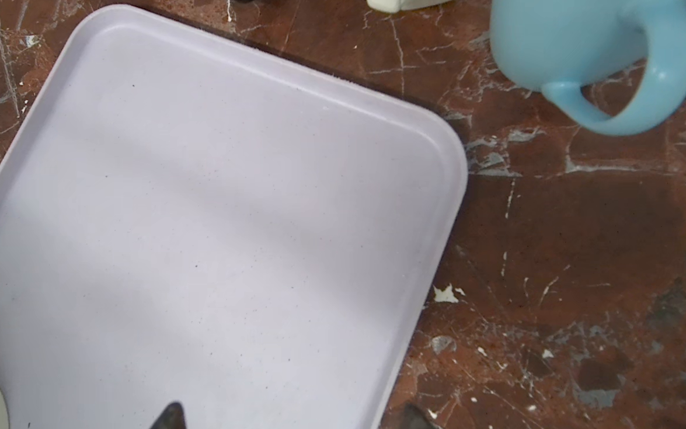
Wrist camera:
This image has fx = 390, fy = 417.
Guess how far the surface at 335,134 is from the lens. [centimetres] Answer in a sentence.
Seen from the camera, the surface at 335,134 lies at a depth of 23.2 cm.
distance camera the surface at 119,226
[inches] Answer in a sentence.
Relative to the camera, the surface at 119,226 sits at a depth of 9.0 in.
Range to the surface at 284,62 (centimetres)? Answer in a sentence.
Relative to the camera, the surface at 284,62 sits at a depth of 23.0 cm.
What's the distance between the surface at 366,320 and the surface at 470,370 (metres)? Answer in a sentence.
distance from the surface at 366,320 to the surface at 470,370 is roughly 0.055 m
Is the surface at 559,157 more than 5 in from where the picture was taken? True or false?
True.
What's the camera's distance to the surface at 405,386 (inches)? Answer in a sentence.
In this image, the depth of the surface at 405,386 is roughly 8.3 in.
